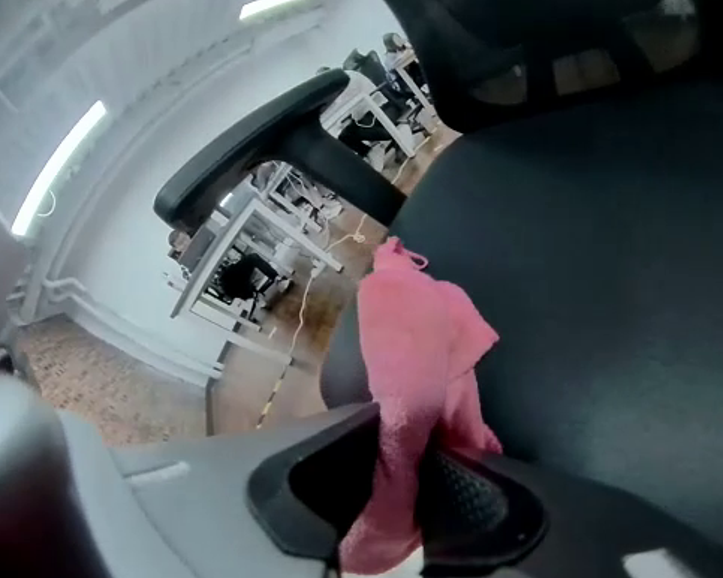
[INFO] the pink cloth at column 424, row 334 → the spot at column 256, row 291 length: 101.7 in
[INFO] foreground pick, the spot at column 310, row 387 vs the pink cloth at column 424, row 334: the pink cloth at column 424, row 334
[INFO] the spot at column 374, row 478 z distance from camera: 3.4 in
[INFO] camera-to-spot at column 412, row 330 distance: 3.7 in
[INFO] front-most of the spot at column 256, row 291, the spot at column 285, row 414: the spot at column 285, row 414
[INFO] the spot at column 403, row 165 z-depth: 77.0 in
